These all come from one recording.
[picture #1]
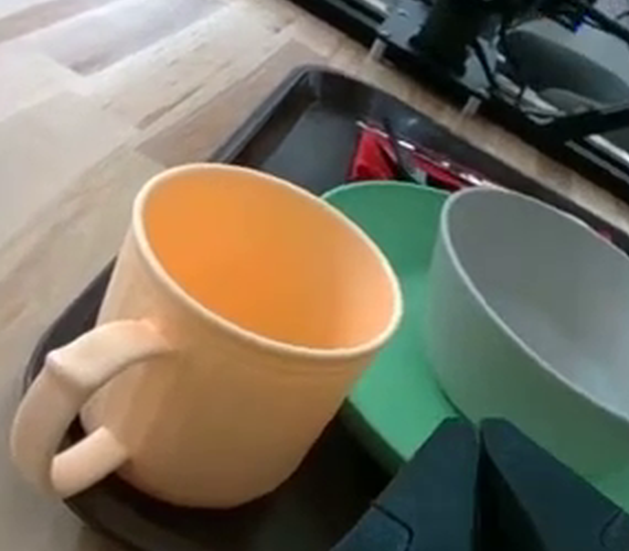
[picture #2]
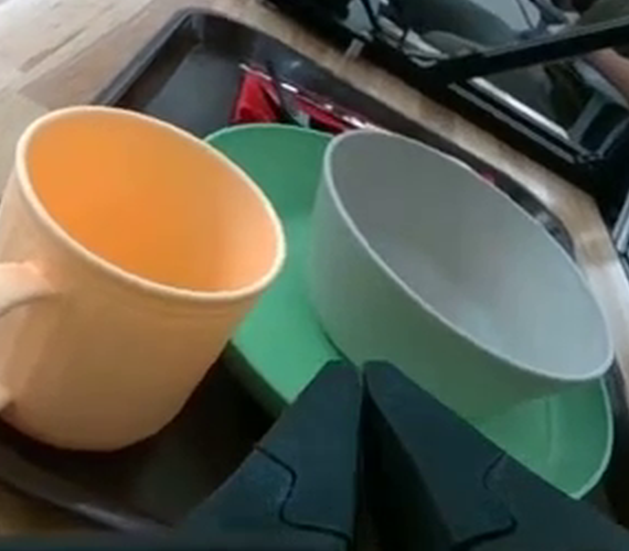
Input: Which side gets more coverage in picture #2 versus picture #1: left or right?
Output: right
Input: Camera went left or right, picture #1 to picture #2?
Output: right
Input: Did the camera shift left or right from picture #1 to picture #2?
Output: right
